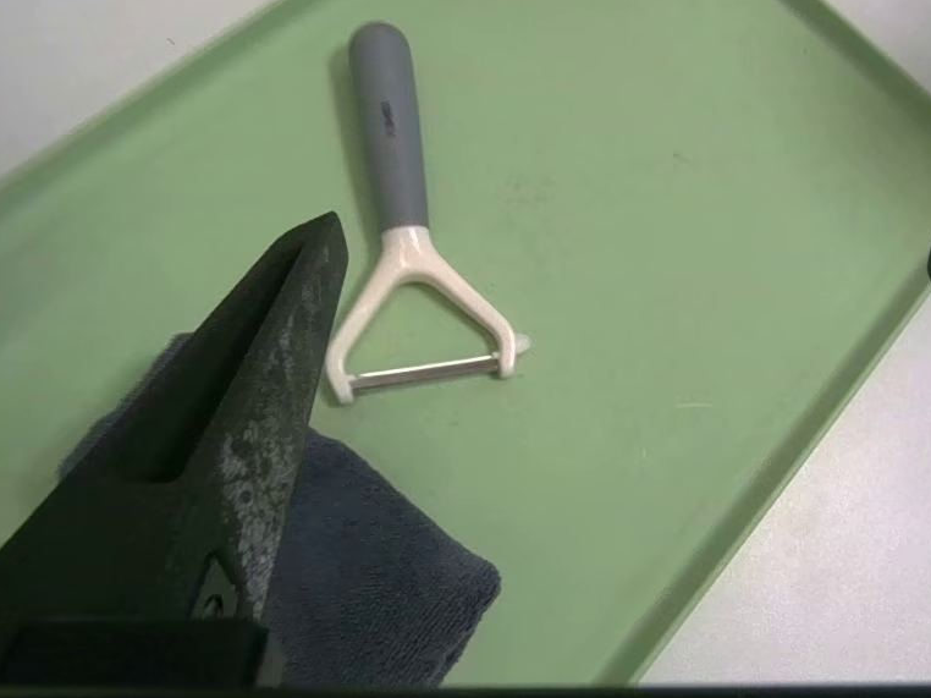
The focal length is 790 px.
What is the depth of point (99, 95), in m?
0.298
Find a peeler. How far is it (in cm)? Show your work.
Pixel: (409, 263)
Edges: (371, 23), (431, 379)
Apparent span = sqrt((431 - 371)**2 + (379 - 23)**2) = 361 px
Physical span ~ 13.7 cm
Depth = focal length * physical span / apparent span = 790 * 13.7 / 361 = 30.0 cm
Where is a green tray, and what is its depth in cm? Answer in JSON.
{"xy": [703, 171], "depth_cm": 33.5}
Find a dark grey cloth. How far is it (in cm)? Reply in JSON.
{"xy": [383, 587], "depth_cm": 21.5}
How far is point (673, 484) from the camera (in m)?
0.287
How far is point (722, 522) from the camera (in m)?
0.286
